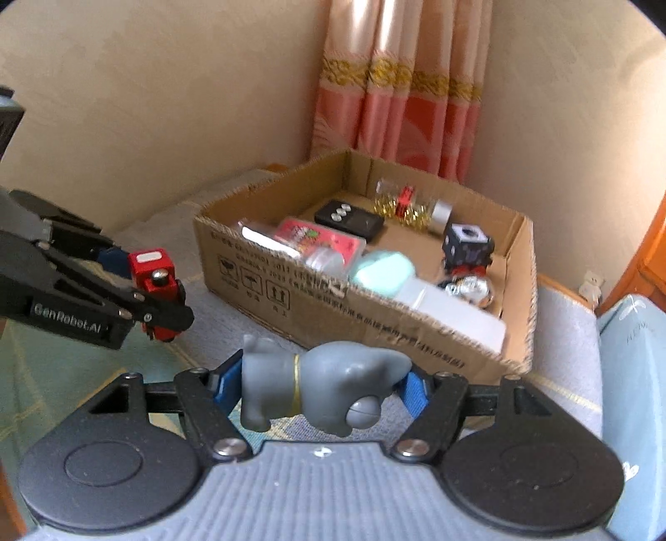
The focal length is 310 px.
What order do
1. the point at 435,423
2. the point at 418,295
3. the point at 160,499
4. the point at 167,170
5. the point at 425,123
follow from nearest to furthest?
the point at 160,499 < the point at 435,423 < the point at 418,295 < the point at 167,170 < the point at 425,123

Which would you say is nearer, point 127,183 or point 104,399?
point 104,399

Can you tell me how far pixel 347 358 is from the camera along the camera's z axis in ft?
0.354

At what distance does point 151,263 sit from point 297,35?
467mm

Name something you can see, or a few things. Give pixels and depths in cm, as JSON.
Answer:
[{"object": "box", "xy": [291, 296], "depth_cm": 20.3}, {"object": "train", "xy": [156, 275], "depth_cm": 16.8}]

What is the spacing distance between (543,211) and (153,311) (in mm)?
1093

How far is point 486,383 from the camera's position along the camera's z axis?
152 millimetres

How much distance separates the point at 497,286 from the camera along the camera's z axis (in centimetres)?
29.0

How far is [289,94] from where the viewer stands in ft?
1.521

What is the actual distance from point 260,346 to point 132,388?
0.183ft

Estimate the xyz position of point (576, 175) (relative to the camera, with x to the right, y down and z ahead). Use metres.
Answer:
(0.806, -0.347, 0.683)

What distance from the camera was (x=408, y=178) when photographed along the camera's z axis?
0.359m

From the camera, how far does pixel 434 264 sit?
30.7cm

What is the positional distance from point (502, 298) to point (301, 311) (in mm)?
208

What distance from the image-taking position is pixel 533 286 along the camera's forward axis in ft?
0.640

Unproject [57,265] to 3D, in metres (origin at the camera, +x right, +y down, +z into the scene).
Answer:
(-0.121, -0.009, 0.103)

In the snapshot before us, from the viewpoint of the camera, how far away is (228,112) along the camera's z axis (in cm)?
38.8

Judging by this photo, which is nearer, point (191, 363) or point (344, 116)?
point (191, 363)
